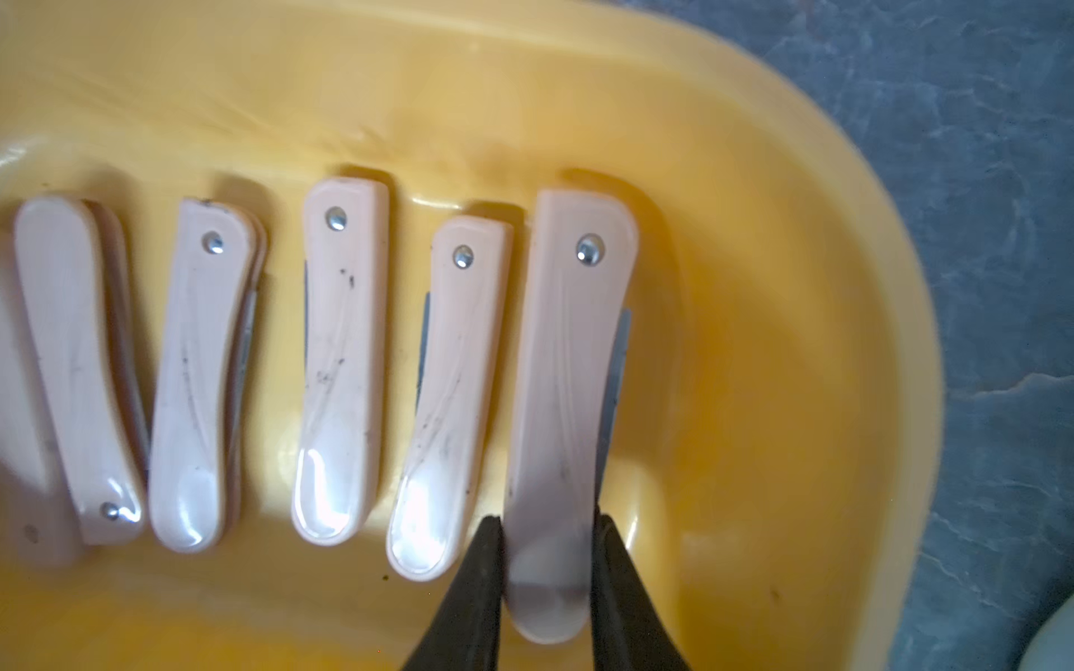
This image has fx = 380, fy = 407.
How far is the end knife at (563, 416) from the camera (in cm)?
8.5
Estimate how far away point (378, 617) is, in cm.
12.5
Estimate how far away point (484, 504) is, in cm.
11.8
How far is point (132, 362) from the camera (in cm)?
11.7
